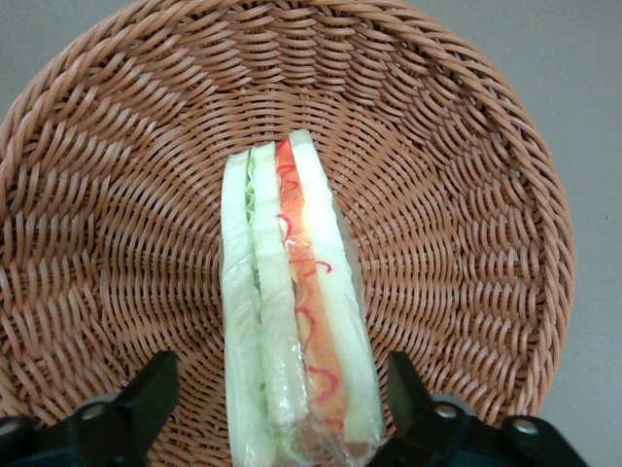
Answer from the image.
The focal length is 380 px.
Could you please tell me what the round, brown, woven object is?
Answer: It is a wicker basket.
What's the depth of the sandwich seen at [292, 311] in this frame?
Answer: roughly 0.129 m
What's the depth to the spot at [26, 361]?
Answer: roughly 0.186 m
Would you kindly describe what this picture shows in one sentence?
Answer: A plastic-wrapped sandwich lies in a round brown wicker basket, with two black gripper fingers reaching in from the bottom of the view.
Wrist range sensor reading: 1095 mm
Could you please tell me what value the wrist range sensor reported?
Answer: 1095 mm
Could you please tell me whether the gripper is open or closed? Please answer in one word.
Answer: Open
